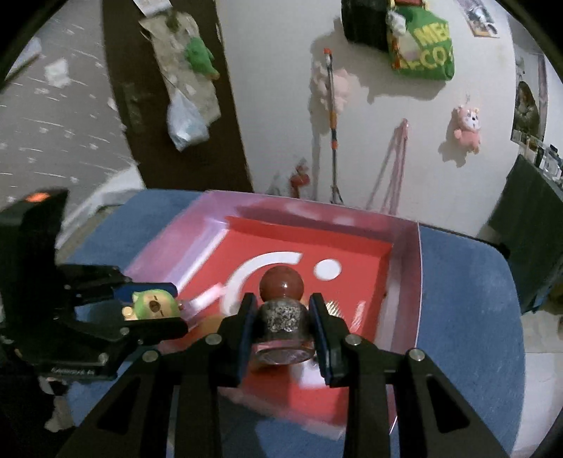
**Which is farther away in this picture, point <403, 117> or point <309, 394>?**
point <403, 117>

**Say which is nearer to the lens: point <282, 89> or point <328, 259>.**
point <328, 259>

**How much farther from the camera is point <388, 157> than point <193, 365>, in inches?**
39.4

